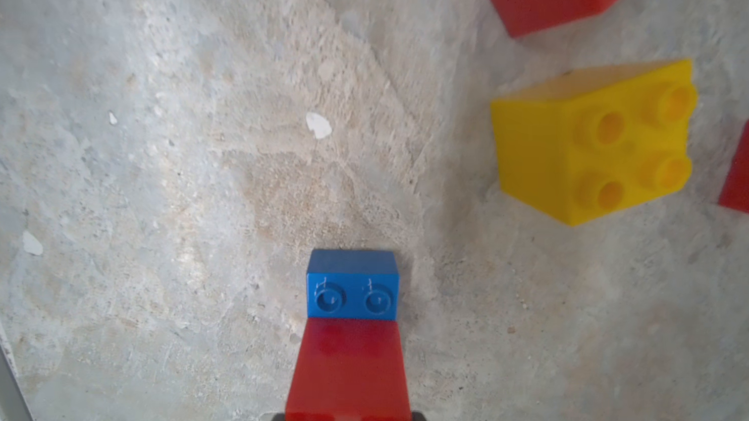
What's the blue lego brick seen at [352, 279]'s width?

Approximately 31 mm.

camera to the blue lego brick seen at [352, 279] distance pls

Approximately 115 mm.

